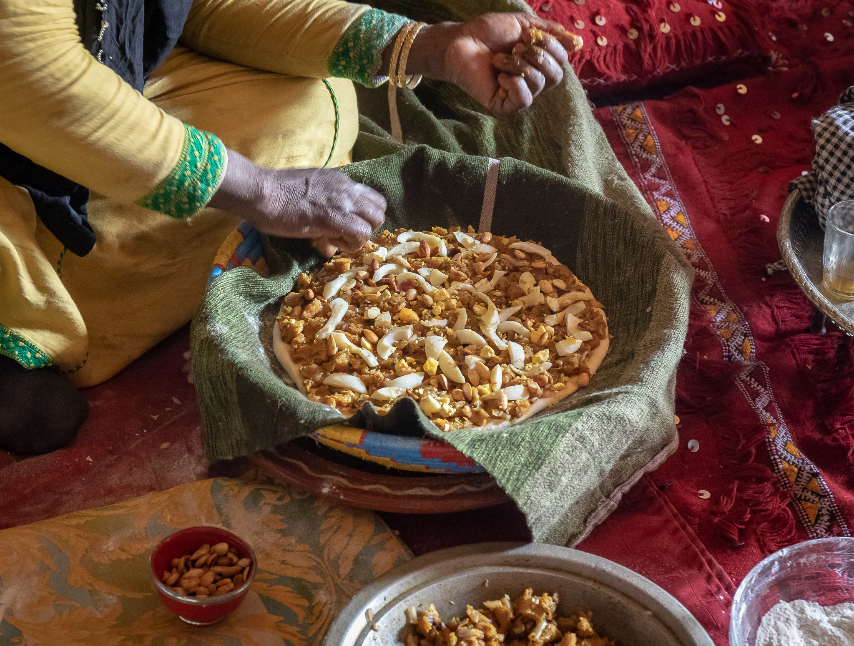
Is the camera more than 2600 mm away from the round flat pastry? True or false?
false
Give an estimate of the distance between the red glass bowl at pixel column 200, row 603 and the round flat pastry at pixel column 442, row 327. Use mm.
approximately 363 mm
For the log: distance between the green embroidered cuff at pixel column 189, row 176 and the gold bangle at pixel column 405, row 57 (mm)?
approximately 324 mm
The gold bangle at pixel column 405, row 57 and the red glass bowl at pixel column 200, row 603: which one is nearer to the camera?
the red glass bowl
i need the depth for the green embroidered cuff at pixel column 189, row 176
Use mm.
approximately 1039 mm
